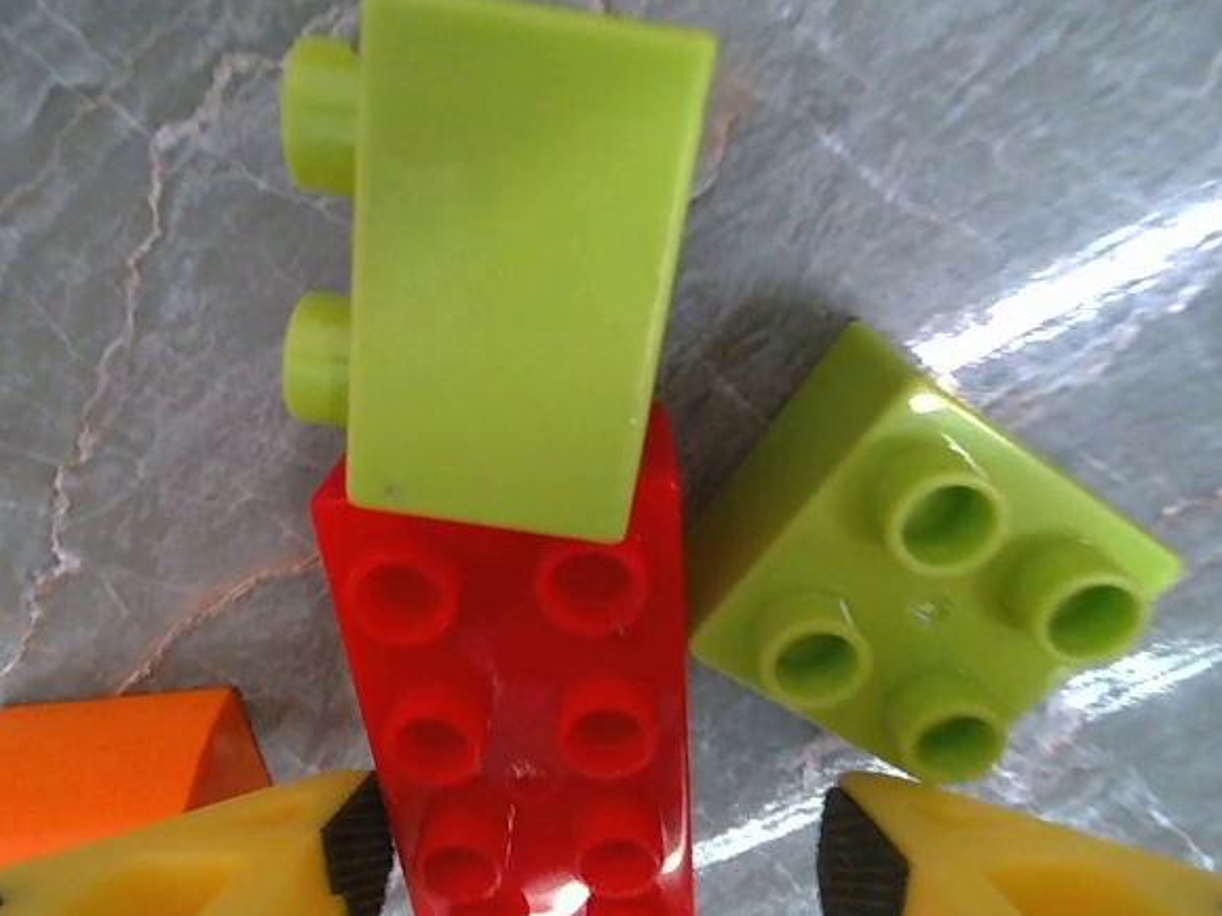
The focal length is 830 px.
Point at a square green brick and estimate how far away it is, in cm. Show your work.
Position in the image: (921, 575)
Opposite edges: (743, 462), (1050, 690)
Apparent size = √((1050 − 743)² + (690 − 462)²) = 382 px
Actual size ≈ 3.5 cm
Distance from the camera = focal length × actual size ÷ apparent size = 830 × 3.5 ÷ 382 = 7.6 cm
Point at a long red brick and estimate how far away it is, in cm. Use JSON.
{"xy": [532, 693], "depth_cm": 7.6}
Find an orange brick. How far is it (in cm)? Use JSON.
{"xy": [77, 765], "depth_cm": 9.6}
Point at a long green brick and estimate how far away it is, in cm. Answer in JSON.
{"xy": [509, 245], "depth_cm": 4.9}
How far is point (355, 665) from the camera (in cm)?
7.6
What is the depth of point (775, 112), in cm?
7.3
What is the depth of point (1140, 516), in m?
0.090
